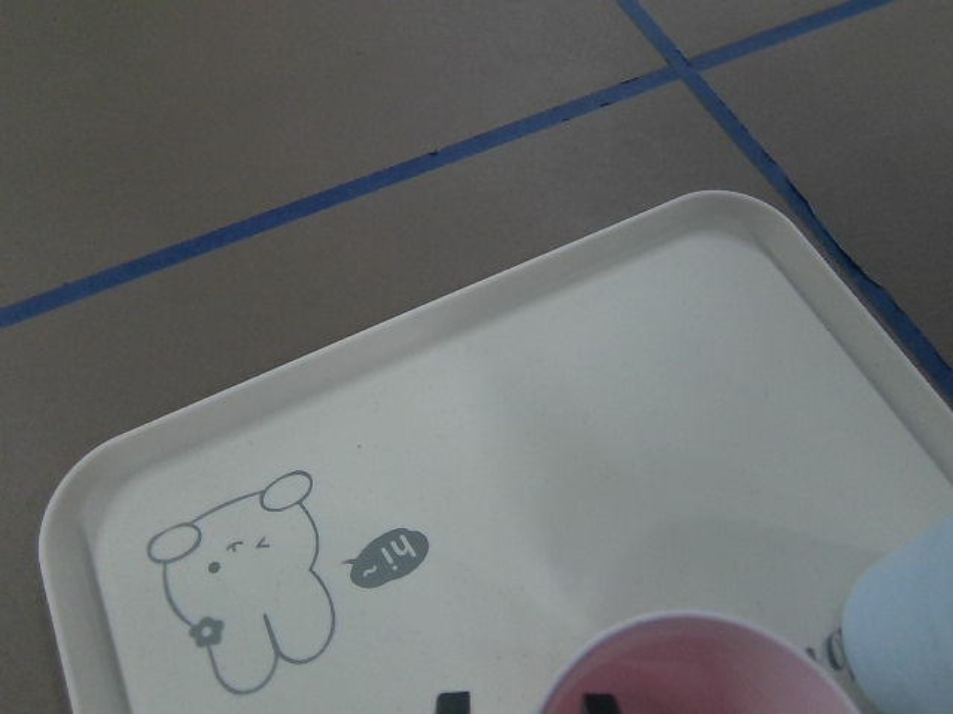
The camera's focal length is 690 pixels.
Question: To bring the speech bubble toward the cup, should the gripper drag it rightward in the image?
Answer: Yes

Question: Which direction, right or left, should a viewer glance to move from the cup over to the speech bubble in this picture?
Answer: Left

